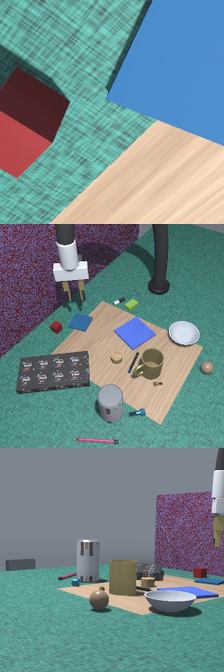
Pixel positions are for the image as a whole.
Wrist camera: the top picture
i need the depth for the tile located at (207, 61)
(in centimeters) Roughly 20.7 centimeters
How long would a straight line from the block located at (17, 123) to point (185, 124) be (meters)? Roughly 0.077 meters
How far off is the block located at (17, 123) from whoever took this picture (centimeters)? Roughly 21.6 centimeters
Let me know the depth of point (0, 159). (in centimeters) Roughly 23.2 centimeters
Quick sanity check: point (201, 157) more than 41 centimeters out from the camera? Nope
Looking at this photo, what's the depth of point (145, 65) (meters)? Roughly 0.214 meters
